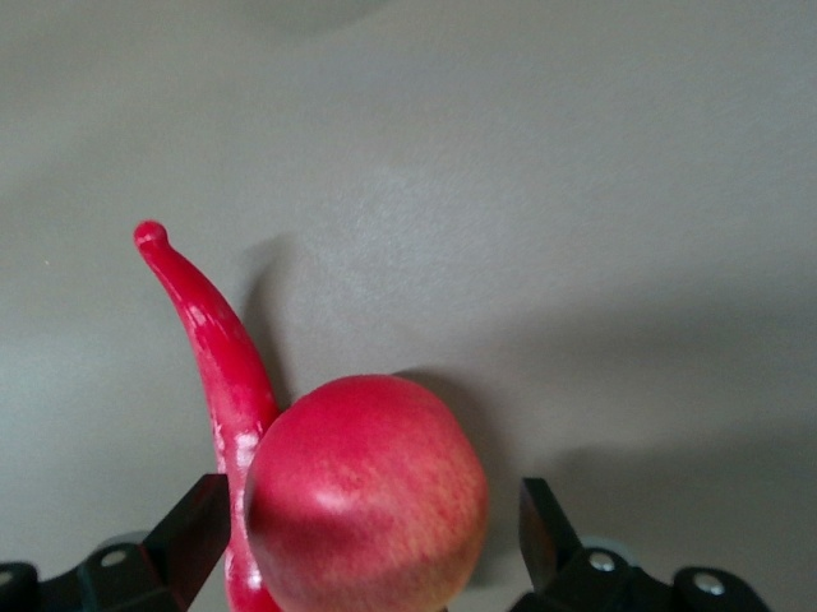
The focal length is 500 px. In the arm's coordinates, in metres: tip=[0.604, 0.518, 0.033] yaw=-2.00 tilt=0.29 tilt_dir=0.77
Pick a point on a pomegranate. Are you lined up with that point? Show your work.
Pomegranate: pixel (369, 491)
Where the gripper would land: (379, 487)
Gap right in the image ~ 0.010 m (measured in the arm's xy plane; from this camera angle, the point appears left of the landing spot)
Gap up in the image ~ 0.012 m
Image right, in the arm's axes = (cos(yaw), sin(yaw)) = (cos(-2.00), sin(-2.00)) = (-0.416, -0.909)
Image up, in the arm's axes = (-sin(yaw), cos(yaw)) = (0.909, -0.416)
Move = gap right * image right + gap up * image up = 0.010 * (-0.416, -0.909) + 0.012 * (0.909, -0.416) = (0.007, -0.014) m
Target = tip + move = (0.604, 0.518) + (0.007, -0.014) = (0.611, 0.504) m
Distance to move = sqrt(0.007**2 + (-0.014)**2) = 0.016 m
Lined up (within 0.02 m)? 0.016 < 0.02, so yes
